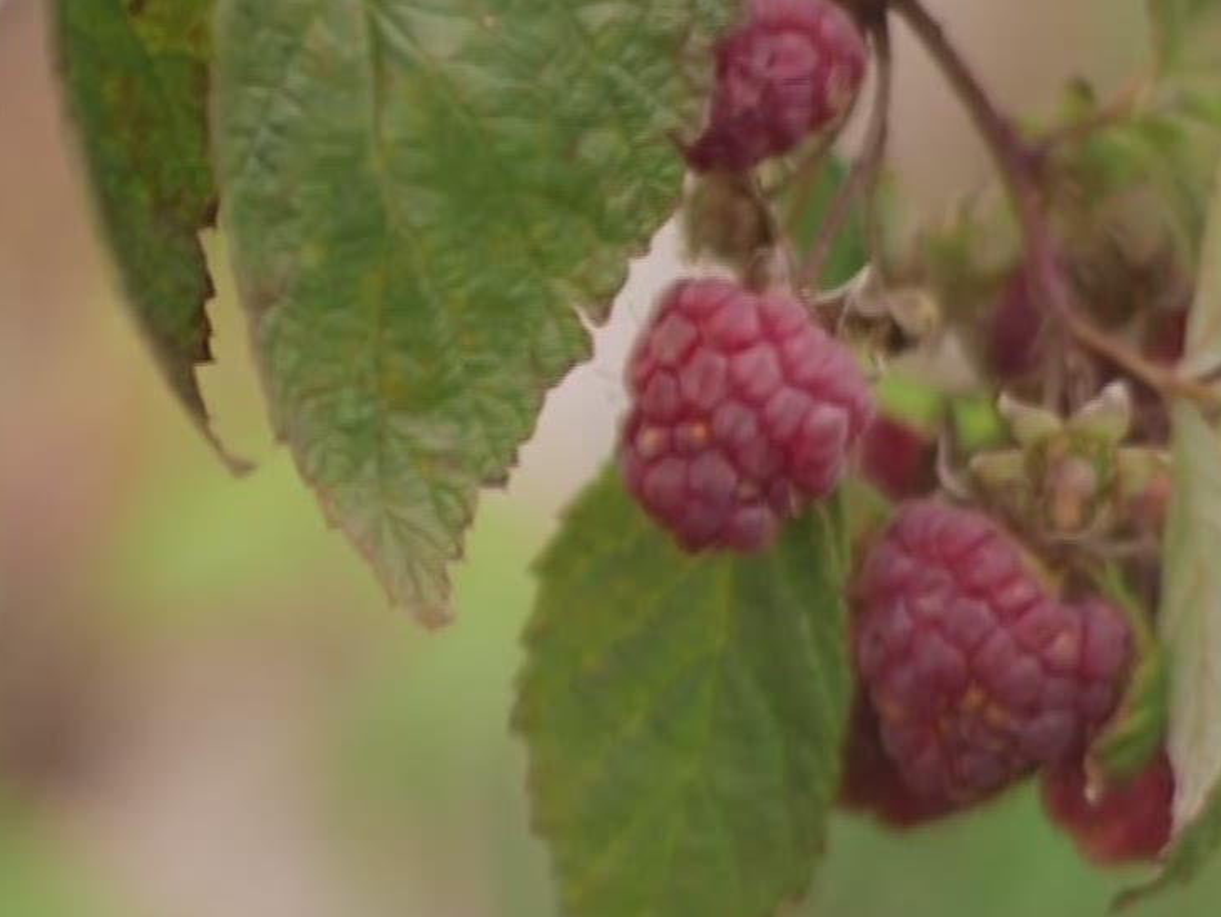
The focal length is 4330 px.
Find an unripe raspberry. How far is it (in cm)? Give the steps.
Location: (979, 655)
Endpoints: (885, 532), (1056, 760)
Size in the image = √((1056 - 885)² + (760 - 532)²) = 285 px
True size ≈ 1.7 cm
Distance = focal length × true size / size in the image = 4330 × 1.7 / 285 = 25.8 cm
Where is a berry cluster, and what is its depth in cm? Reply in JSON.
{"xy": [959, 484], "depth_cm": 27.0}
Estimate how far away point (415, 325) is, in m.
0.234
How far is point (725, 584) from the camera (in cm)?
26.6
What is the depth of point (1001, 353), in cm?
28.1
